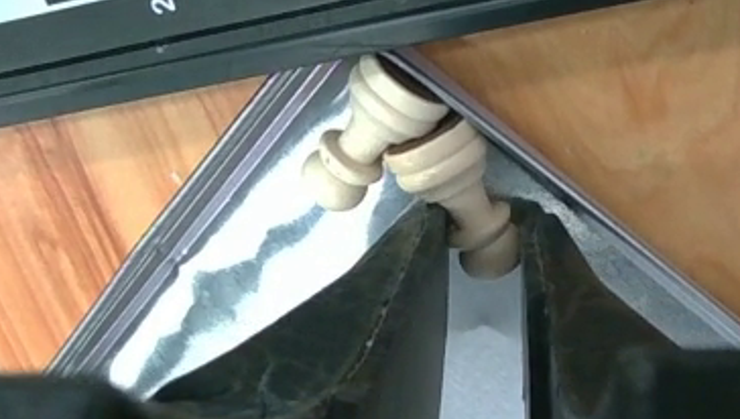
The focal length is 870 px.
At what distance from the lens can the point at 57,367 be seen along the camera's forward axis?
0.193m

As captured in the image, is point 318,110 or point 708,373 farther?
point 318,110

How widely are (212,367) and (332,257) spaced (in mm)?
80

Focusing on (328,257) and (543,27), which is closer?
(543,27)

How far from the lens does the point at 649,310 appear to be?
0.151 meters

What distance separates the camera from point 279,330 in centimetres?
9.5

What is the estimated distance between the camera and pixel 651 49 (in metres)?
0.132

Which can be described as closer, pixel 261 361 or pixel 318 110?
pixel 261 361

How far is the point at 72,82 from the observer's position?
0.450 feet

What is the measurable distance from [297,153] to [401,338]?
0.069m

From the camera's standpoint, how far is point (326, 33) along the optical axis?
0.401 feet

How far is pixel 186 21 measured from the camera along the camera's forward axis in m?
0.129

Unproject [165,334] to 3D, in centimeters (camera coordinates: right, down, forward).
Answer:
(-3.8, 2.4, 18.2)

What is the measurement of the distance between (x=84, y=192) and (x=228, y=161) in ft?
0.112

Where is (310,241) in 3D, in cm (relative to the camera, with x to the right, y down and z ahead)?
(-1.0, 0.5, 16.3)

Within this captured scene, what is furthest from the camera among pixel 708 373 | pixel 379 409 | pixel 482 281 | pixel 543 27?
pixel 482 281

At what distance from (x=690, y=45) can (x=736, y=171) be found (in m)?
0.023

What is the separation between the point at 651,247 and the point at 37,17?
0.104 m

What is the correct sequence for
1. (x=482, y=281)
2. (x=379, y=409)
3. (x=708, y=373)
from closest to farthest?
(x=708, y=373) < (x=379, y=409) < (x=482, y=281)

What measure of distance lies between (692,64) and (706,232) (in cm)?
3.1

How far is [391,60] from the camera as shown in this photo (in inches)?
5.40

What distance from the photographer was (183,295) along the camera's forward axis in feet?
0.574

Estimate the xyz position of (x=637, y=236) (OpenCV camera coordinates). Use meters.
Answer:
(0.046, 0.005, 0.147)
